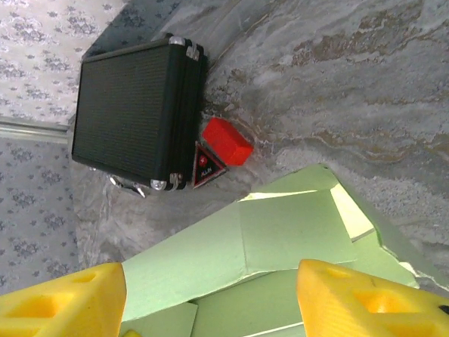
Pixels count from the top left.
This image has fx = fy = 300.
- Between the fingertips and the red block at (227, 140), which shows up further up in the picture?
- The red block at (227, 140)
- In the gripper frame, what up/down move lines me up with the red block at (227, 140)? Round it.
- Down: 2 inches
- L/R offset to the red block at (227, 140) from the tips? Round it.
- Right: 1 inch
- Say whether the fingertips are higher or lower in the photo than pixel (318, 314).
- Higher
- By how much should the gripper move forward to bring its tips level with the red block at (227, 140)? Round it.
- ~10 inches
